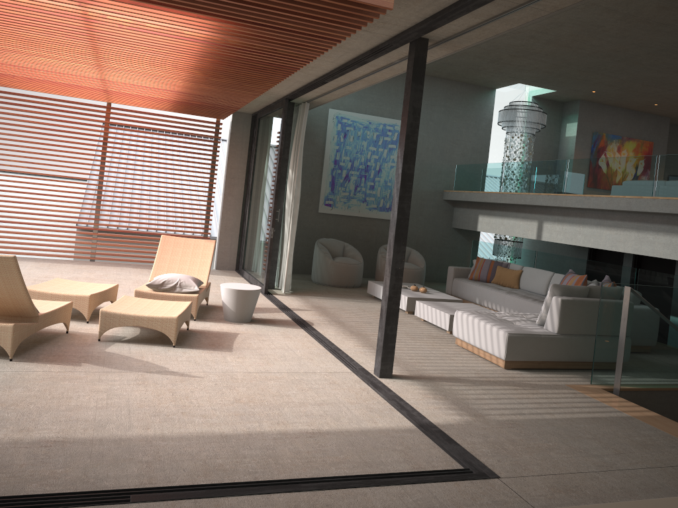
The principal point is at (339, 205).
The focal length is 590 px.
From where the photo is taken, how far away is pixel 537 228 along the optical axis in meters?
9.92

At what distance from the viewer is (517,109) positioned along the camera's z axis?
478 inches

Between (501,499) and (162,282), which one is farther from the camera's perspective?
(162,282)

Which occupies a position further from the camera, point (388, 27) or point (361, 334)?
point (361, 334)

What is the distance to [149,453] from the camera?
10.5 feet

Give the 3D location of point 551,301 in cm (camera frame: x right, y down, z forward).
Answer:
(219, 99, 603)

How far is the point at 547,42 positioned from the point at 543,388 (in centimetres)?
586

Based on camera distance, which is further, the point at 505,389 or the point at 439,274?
the point at 439,274

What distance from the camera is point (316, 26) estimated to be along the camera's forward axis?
4.46 meters

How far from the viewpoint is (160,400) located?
400cm

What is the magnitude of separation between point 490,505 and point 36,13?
4960 mm

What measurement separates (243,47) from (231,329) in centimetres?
295

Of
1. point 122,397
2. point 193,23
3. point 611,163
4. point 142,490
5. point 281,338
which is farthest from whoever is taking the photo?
point 611,163

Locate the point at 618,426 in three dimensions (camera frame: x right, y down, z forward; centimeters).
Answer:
(212, 168, 444)

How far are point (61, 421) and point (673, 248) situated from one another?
7.14 m

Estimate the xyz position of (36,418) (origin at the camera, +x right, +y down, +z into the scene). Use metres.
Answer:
(-1.81, 1.28, 3.50)

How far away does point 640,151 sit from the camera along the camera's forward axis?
44.3 feet

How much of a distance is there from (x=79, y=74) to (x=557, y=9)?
19.9ft

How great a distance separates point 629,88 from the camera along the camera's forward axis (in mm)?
11422

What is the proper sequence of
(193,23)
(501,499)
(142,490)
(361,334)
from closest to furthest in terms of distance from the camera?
(142,490) < (501,499) < (193,23) < (361,334)

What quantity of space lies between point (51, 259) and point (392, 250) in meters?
7.25

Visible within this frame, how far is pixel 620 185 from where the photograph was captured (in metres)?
8.23

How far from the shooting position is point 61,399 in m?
3.83
